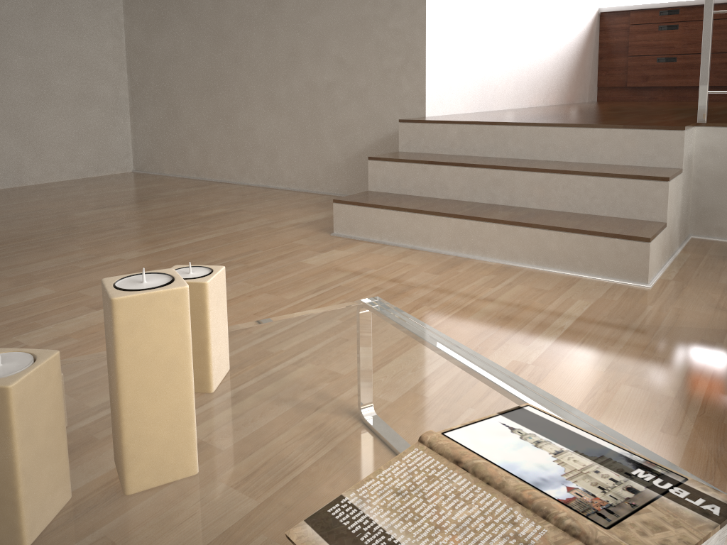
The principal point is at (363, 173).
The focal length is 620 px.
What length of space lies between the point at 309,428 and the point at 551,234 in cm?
152

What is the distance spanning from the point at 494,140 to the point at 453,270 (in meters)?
0.78

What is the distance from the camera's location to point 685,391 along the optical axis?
1232 millimetres

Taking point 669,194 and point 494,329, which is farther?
point 669,194

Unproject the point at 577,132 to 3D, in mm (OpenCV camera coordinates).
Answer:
(835, -159, 2425)

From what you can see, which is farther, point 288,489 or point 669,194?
point 669,194

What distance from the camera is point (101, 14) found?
4328 mm

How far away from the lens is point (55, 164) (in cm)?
414

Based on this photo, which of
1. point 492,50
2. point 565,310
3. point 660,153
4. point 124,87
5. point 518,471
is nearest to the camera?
point 518,471

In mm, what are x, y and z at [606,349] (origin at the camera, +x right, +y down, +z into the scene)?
(559, 406, 1430)

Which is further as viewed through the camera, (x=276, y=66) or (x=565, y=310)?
(x=276, y=66)

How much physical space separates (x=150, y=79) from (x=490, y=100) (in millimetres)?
2364

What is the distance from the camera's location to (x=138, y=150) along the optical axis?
4.55m

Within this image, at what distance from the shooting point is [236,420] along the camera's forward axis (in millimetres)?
672

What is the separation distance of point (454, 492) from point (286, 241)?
6.64ft

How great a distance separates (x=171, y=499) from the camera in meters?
0.54

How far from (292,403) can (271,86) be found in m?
3.12

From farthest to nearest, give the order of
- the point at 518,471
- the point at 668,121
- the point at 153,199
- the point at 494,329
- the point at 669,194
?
the point at 153,199
the point at 668,121
the point at 669,194
the point at 494,329
the point at 518,471

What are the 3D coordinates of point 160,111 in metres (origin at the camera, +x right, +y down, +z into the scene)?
(-1.42, -0.43, 4.35)

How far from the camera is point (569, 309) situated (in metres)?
1.68

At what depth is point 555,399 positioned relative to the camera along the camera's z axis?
708 millimetres

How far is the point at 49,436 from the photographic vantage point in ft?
1.68

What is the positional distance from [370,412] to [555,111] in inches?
121
